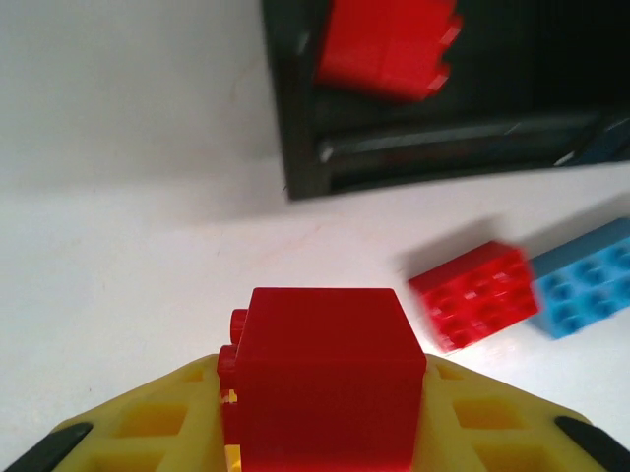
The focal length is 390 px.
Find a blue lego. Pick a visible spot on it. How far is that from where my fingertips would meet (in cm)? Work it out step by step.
Where the fingertips would meet: at (322, 379), depth ~ 9.4 cm
Blue lego: at (583, 275), depth ~ 16.5 cm
Ahead = object depth - fingertip depth = 16.5 - 9.4 = 7.1 cm
Right of the fingertips ~ 11.4 cm
Down from the fingertips ~ -1.7 cm
Distance = sqrt(ahead**2 + right**2 + down**2) = sqrt(7.1**2 + 11.4**2 + (-1.7)**2) = 13.5 cm
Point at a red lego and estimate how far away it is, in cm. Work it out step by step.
Location: (475, 295)
Opposite edges: (429, 317), (530, 269)
Size in pixels = sqrt((530 - 429)**2 + (317 - 269)**2) = 112 px
Physical size ~ 4.7 cm
Depth = focal length * physical size / size in pixels = 390 * 4.7 / 112 = 16.4 cm
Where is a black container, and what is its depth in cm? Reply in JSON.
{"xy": [535, 97], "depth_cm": 16.5}
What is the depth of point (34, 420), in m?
0.174
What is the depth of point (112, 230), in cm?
16.2
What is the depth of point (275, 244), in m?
0.169
